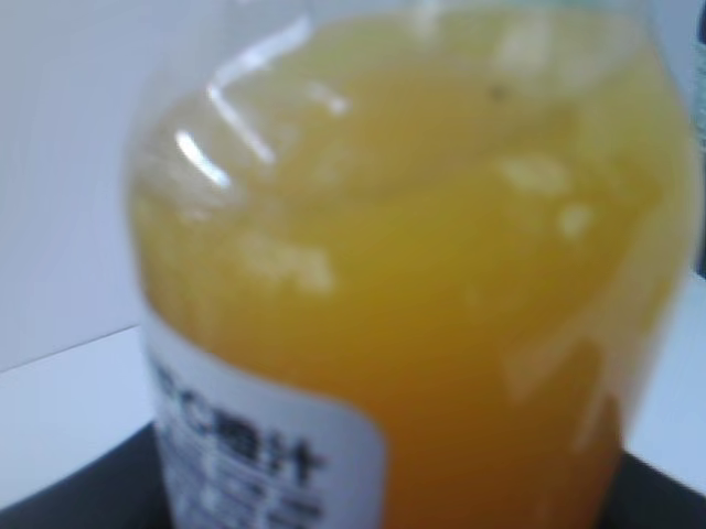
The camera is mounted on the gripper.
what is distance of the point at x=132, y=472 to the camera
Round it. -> Around 0.07 m.
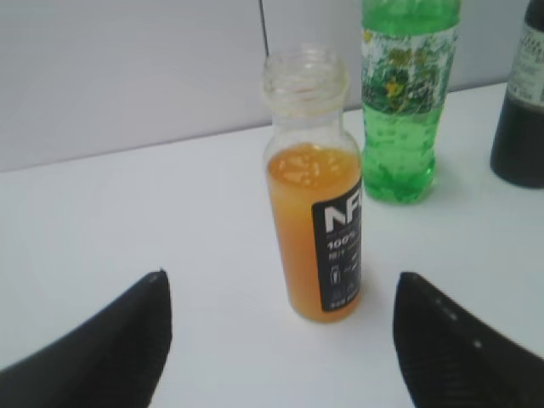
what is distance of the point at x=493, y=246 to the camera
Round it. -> Around 0.32 m.
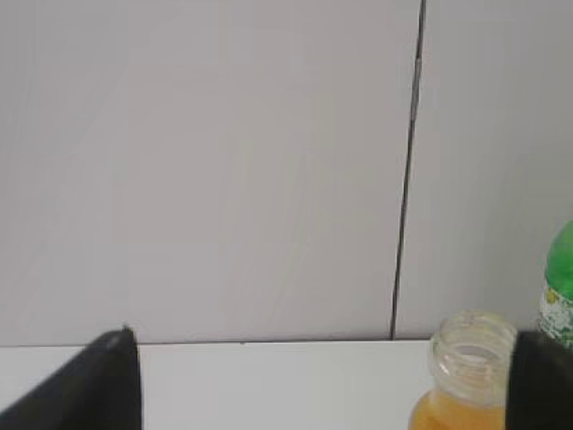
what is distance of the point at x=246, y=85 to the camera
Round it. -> Around 0.49 m.
